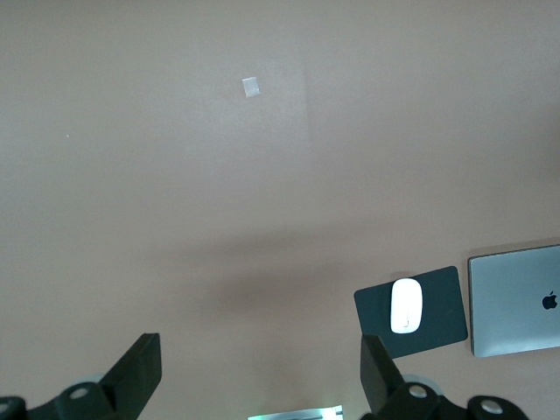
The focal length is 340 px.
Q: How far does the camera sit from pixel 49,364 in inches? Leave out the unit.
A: 25.8
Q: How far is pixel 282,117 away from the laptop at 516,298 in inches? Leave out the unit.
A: 22.7
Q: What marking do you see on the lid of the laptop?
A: A dark Apple logo
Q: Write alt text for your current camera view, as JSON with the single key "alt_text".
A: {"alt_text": "A robot gripper's view of a beige surface with a white mouse on a dark pad beside a closed silver laptop"}
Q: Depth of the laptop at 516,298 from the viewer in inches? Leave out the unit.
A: 26.1
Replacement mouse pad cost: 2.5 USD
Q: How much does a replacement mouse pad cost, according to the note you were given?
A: 2.5 USD
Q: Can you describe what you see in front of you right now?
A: I see a plain beige surface that is mostly empty, with a small pale square near the top. On the right are a closed silver laptop and a white computer mouse on a dark pad. Two black gripper fingers reach in from the bottom, with a bright-edged object partly visible between them.
